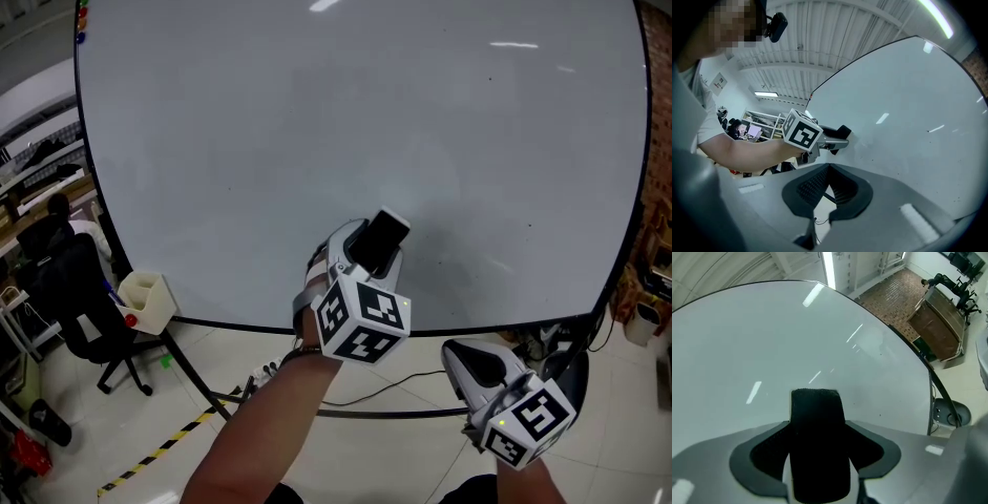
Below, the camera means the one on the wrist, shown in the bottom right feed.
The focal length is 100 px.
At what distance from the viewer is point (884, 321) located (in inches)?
93.90

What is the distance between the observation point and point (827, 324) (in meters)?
0.262

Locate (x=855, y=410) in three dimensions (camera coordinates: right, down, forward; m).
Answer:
(0.043, 0.054, 0.162)

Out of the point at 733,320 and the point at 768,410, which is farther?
the point at 733,320

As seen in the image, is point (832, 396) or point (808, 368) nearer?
point (832, 396)

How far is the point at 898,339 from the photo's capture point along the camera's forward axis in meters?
0.431

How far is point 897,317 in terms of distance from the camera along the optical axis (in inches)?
94.82

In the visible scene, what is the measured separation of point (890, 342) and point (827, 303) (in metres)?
0.294

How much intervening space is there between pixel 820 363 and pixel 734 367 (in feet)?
0.485

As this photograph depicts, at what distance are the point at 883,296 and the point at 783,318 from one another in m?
3.921

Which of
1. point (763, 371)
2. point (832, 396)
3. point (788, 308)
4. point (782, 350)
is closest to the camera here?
point (832, 396)

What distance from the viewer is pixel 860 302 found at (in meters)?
2.520

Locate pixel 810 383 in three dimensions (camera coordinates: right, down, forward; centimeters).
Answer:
(-3.1, 0.9, 15.6)

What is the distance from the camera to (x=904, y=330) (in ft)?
7.672

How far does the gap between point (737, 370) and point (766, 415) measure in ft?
0.286

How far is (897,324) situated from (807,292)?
9.891 feet

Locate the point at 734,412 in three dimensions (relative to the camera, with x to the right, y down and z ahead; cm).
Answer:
(-12.2, 4.7, 9.3)

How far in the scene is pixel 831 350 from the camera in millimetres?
212

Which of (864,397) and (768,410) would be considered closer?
(768,410)

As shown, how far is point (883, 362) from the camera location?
26.5cm

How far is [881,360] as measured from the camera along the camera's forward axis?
0.873ft

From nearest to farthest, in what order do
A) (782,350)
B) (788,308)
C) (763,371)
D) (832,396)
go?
(832,396)
(763,371)
(782,350)
(788,308)

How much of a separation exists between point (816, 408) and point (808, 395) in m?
0.014
